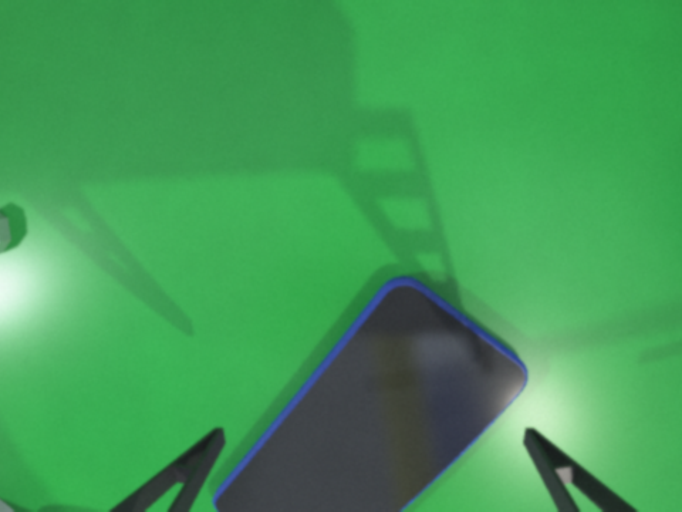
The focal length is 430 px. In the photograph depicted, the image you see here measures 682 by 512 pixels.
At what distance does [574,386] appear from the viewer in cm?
16.3

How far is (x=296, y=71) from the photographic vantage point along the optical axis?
0.153 metres

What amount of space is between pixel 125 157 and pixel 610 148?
19.9cm

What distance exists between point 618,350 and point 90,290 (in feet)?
0.779

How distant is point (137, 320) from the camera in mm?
174

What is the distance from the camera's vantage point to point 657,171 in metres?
0.145

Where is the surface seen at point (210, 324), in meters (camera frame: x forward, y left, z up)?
(0.171, 0.054, -0.028)

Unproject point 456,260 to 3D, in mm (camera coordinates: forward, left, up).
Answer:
(159, -44, -2)

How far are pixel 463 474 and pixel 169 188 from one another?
17.7 cm

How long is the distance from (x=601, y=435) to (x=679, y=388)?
48 millimetres

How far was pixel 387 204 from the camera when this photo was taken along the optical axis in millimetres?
158

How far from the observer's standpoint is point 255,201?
162 mm

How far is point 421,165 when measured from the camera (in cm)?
15.4

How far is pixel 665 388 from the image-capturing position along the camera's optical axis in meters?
0.159

